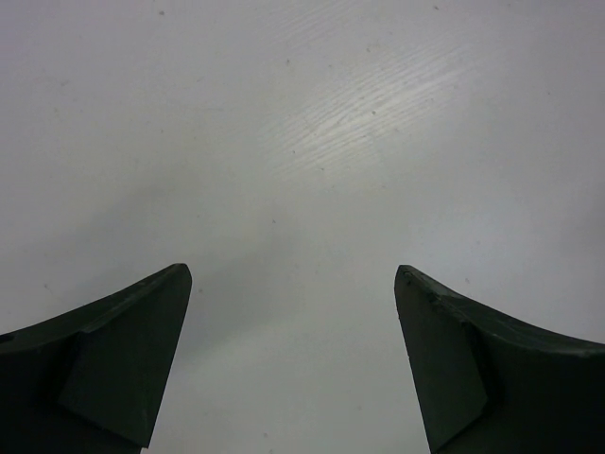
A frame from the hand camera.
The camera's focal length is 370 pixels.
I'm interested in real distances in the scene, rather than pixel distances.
The straight-line distance between the point at (49,151) and the point at (125,171) is 2.3 inches.
The straight-line distance between the point at (274,295) and the point at (393,407) is 6.5 inches.
The straight-line distance between the point at (145,377) and the point at (18,24) is 11.7 inches.
The point at (18,24) appears at a camera distance of 10.6 inches.
The z-distance from the camera to the point at (274,295) is 12.7 inches.
By my estimate, the point at (145,377) is 4.3 inches from the camera.
The range from the camera to the point at (49,151) is 11.2 inches.
Along the camera's viewing axis, the point at (104,29) is 10.9 inches out.
